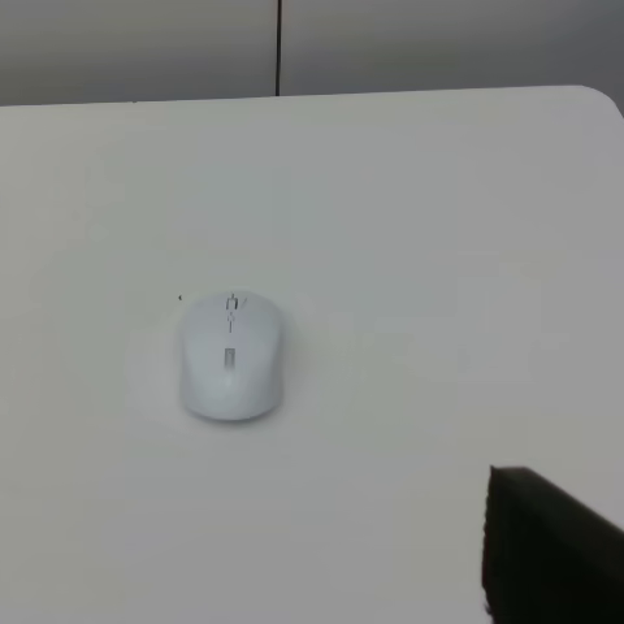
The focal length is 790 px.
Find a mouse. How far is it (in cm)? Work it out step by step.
Pixel: (232, 330)
Opposite edges: (181, 356), (280, 356)
Size in pixels = 280 - 181 = 99 px
Actual size ≈ 5.9 cm
Depth = focal length × actual size / size in pixels = 790 × 5.9 / 99 = 47.1 cm
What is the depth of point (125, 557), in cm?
40.0
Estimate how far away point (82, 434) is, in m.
0.450
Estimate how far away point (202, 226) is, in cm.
56.3
